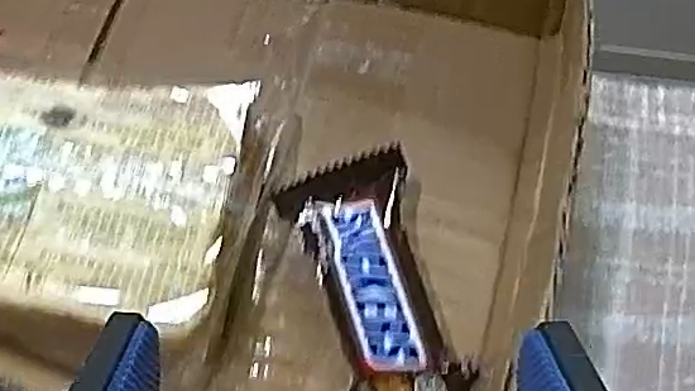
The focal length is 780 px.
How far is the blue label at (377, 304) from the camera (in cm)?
23.0
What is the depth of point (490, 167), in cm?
25.2
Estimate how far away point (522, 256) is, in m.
0.224
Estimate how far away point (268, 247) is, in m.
0.247
